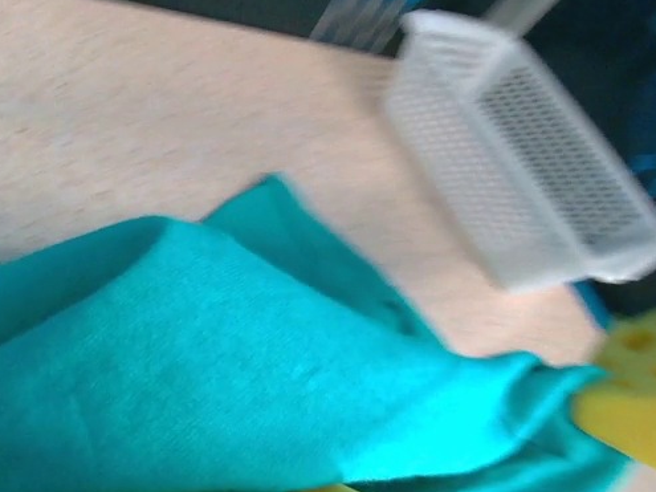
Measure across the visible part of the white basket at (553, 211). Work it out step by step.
Actual size ≈ 33.1 cm
Edges: (405, 17), (603, 280)
Size in the image = √((603 − 405)² + (280 − 17)²) = 329 px
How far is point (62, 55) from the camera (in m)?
0.412
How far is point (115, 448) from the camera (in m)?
0.074
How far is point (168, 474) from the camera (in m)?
0.074
